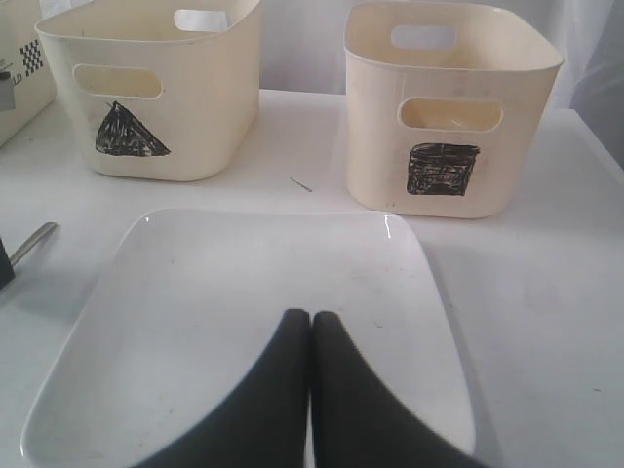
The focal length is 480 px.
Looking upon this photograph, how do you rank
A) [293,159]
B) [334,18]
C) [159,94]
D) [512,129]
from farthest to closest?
1. [334,18]
2. [293,159]
3. [159,94]
4. [512,129]

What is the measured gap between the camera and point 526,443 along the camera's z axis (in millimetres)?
283

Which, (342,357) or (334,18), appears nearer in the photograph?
(342,357)

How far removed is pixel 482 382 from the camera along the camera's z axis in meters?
0.317

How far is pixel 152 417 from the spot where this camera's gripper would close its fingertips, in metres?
0.219

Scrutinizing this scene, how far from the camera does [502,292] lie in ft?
1.267

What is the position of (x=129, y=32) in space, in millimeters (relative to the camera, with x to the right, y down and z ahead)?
(-232, -229, 618)

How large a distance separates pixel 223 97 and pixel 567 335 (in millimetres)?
373

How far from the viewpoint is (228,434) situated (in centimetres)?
6.6

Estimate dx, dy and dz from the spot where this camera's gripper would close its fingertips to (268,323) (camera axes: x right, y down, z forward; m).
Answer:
(-0.031, 0.050, 0.236)

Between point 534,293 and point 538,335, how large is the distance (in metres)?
0.045

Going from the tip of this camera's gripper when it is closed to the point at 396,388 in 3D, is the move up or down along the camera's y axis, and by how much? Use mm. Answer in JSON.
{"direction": "down", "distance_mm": 82}

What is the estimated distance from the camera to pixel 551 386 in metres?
0.315

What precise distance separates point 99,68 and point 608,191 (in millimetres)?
531

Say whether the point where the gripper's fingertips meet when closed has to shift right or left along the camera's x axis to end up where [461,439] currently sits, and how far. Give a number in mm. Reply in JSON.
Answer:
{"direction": "right", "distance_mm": 87}

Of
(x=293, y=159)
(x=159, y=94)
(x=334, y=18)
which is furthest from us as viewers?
(x=334, y=18)

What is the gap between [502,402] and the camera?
1.000ft

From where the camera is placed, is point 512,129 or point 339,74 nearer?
point 512,129

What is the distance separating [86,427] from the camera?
286 mm

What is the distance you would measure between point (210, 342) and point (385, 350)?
0.124 meters

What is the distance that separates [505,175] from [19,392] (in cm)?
41.0

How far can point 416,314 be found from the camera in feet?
1.190

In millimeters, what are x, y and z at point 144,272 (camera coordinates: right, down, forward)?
(-138, 50, 401)

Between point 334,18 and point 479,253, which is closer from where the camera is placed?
point 479,253

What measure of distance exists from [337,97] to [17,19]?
43.1 cm

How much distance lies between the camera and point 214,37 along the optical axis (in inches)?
17.25

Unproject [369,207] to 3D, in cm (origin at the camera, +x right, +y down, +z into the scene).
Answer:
(5.8, -0.5, 48.3)
